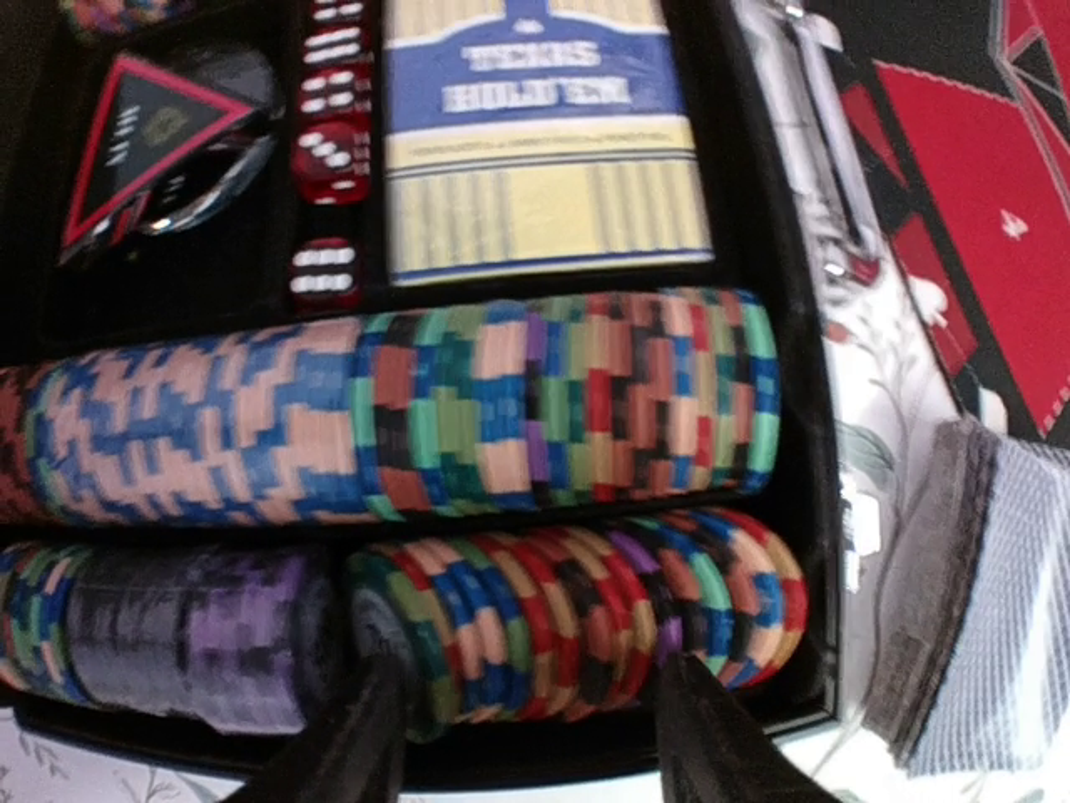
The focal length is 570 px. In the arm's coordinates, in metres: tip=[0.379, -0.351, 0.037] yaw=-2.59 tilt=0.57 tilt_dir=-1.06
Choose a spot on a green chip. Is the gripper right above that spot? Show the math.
Green chip: at (392, 618)
Spot straight below the gripper: (531, 682)
Gap right in the picture ≈ -0.025 m
Gap up in the picture ≈ 0.012 m
Picture right, in the arm's axes = (cos(yaw), sin(yaw)) = (cos(-2.59), sin(-2.59)) = (-0.852, -0.524)
Picture up, in the arm's axes = (-sin(yaw), cos(yaw)) = (0.524, -0.852)
Move = gap right × picture right + gap up × picture up = -0.025 × (-0.852, -0.524) + 0.012 × (0.524, -0.852) = (0.028, 0.003) m
New position = tip + move = (0.379, -0.351) + (0.028, 0.003) = (0.407, -0.348) m
Length of the move = √(0.028² + 0.003²) = 0.028 m
Lined up (within 0.02 m)? 0.028 ≥ 0.02, so no
